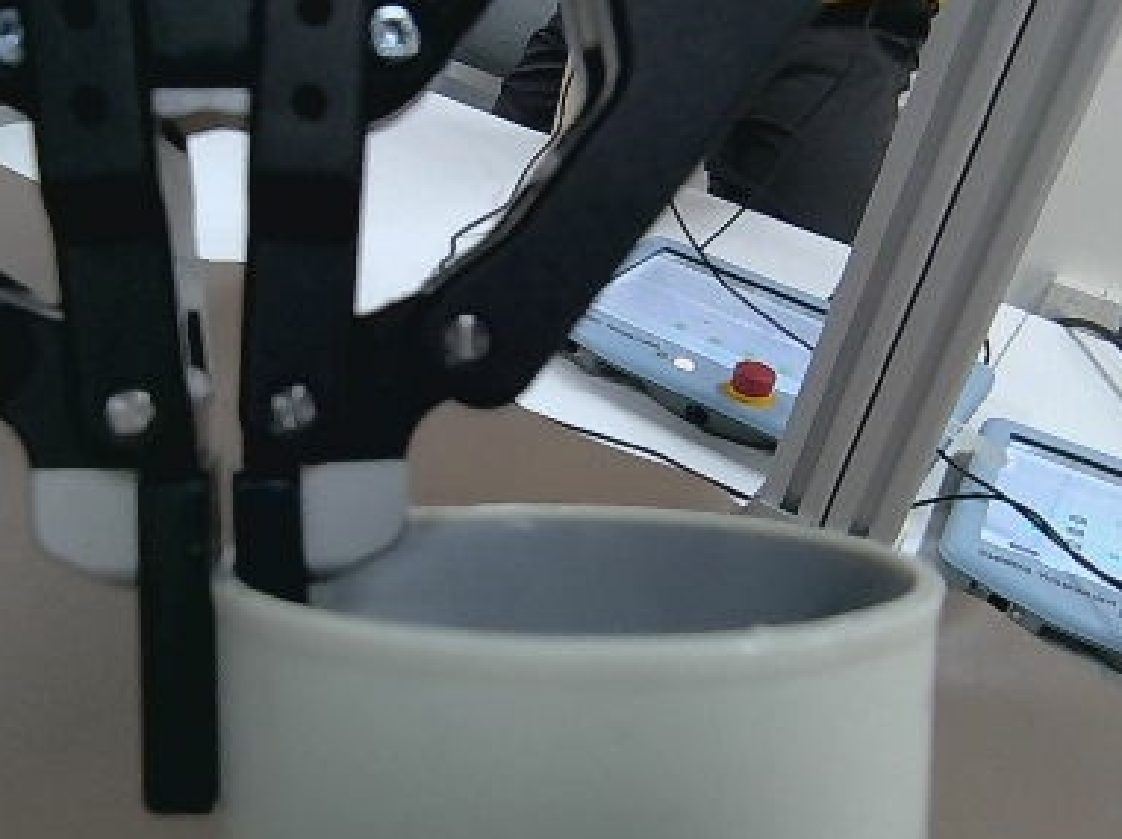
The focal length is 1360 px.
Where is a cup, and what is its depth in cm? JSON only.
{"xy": [575, 819], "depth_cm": 13.2}
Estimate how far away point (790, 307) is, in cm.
108.6
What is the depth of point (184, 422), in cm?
15.1
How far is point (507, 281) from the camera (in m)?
0.149
